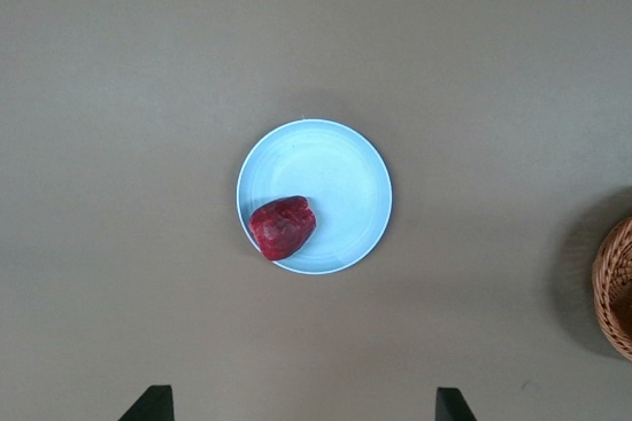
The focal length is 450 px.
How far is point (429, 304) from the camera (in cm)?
62.9
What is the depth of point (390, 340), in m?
0.640
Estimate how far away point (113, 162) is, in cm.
58.9
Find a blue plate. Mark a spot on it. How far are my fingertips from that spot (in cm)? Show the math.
Where the fingertips would meet: pixel (304, 413), depth ≈ 16.4 cm
Blue plate: pixel (317, 160), depth ≈ 58.2 cm
Forward = object depth - fingertip depth = 58.2 - 16.4 = 41.8 cm
Right of the fingertips ≈ -0.9 cm
Down from the fingertips ≈ -17.4 cm
Total distance = √(forward² + right² + down²) = √(41.8² + (-0.9)² + (-17.4)²) = 45.3 cm
